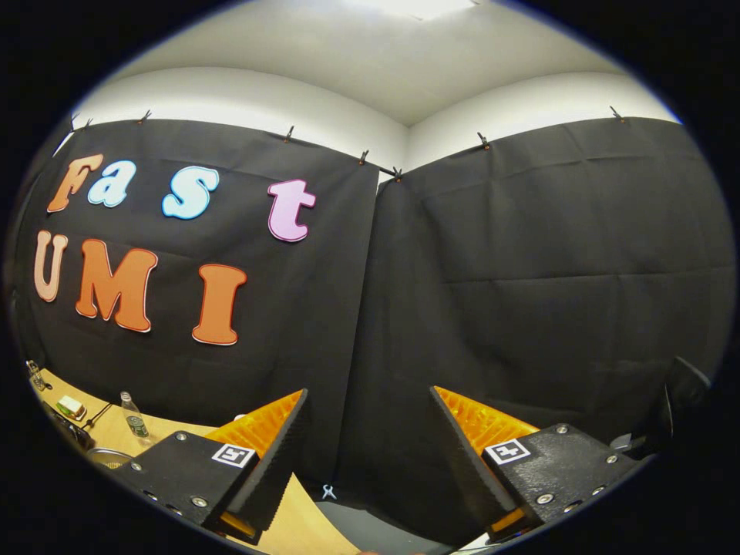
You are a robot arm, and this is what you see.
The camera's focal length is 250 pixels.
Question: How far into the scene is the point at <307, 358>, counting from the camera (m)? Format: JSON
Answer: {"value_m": 0.772}

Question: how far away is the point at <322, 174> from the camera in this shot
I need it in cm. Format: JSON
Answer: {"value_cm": 90.0}

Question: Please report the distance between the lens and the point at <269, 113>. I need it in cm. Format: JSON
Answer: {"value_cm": 137.3}

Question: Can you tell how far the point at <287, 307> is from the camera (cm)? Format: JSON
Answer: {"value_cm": 76.1}

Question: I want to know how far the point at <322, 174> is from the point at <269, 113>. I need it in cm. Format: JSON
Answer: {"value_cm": 124.0}

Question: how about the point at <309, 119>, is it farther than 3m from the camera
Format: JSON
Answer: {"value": false}

